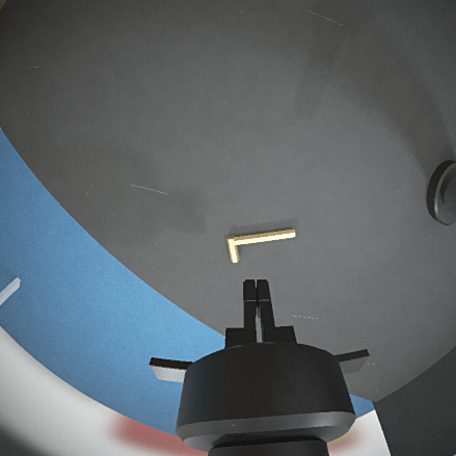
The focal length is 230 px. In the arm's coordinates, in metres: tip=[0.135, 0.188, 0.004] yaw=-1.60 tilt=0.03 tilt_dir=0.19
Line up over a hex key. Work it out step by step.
Hex key: pixel (253, 239)
Going straight down, the gripper lands at: (252, 241)
Gap right in the image ~ 0.002 m
Gap up in the image ~ 0.007 m
Image right, in the arm's axes = (cos(yaw), sin(yaw)) = (cos(-1.60), sin(-1.60)) = (-0.029, -1.000)
Image up, in the arm's axes = (-sin(yaw), cos(yaw)) = (1.000, -0.029)
Move = gap right * image right + gap up * image up = 0.002 * (-0.029, -1.000) + 0.007 * (1.000, -0.029) = (0.007, -0.002) m
Target = tip + move = (0.135, 0.188) + (0.007, -0.002) = (0.142, 0.186) m
Length of the move = sqrt(0.007**2 + (-0.002)**2) = 0.007 m
Lined up before the move (within 0.02 m)? 0.007 < 0.02, so yes
